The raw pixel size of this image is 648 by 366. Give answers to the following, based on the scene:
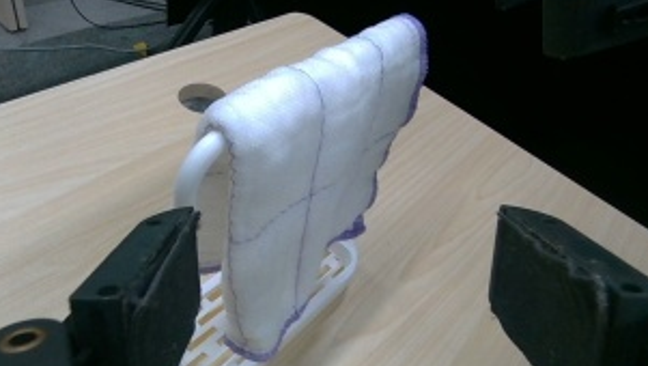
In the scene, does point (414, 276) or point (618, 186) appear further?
point (618, 186)

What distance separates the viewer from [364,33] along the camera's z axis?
202mm

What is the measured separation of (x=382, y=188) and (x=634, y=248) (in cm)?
26.5

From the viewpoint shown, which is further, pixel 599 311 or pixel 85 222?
pixel 85 222

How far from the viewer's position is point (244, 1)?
1.435m

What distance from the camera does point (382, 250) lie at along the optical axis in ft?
1.258

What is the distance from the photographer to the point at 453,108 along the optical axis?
1.874ft

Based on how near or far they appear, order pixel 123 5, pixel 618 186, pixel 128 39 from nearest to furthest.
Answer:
1. pixel 618 186
2. pixel 128 39
3. pixel 123 5

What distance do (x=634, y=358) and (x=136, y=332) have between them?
71 millimetres

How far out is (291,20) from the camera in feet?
2.053

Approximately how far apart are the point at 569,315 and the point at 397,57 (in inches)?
6.00

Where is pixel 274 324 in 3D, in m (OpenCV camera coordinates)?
(-0.024, 0.067, 0.220)

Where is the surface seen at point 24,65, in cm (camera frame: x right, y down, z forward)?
(-88.0, -34.5, 135.4)

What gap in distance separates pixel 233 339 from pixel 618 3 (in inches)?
7.61

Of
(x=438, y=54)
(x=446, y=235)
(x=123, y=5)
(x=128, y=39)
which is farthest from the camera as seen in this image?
(x=123, y=5)

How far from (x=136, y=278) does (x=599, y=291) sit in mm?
67

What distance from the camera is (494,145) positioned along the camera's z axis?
538 mm

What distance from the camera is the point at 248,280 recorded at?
18.1cm

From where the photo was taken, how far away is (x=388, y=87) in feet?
0.680

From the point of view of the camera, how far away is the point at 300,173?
17.2cm

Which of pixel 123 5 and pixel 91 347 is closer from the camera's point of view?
pixel 91 347

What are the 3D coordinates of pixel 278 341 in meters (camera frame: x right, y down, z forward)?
(-0.023, 0.079, 0.228)

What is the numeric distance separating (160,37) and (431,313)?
5.122 ft
